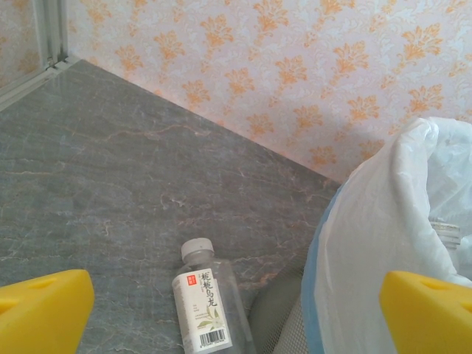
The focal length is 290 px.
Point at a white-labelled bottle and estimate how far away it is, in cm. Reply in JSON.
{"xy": [214, 324], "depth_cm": 30.1}
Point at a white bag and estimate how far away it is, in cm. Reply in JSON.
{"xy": [377, 231], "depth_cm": 17.2}
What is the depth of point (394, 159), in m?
0.185
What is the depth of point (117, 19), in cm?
51.1
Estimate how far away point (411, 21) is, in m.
0.406
